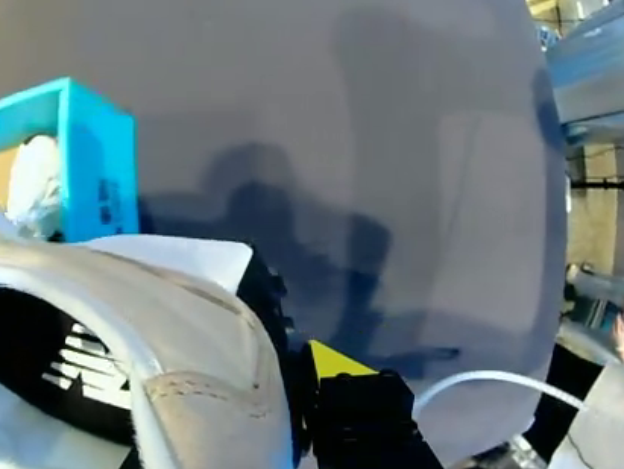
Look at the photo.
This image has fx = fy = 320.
Okay, point (434, 40) versus the shoebox @ (94, 158): which one's closer to the camera?
=> the shoebox @ (94, 158)
the depth at point (154, 151)?
=> 31.8 centimeters
Please report the distance between the lens and point (97, 61).
=> 29.1 centimeters
What's the z-distance of point (412, 249) from the camera?
=> 37.7 centimeters
between point (179, 251) and point (154, 73) which is further from camera
=> point (154, 73)
In this picture, how far from the camera is point (397, 228)?
=> 37.1 centimeters
Straight-line distance, point (434, 40) to the shoebox @ (94, 158)?
=> 42.9 centimeters
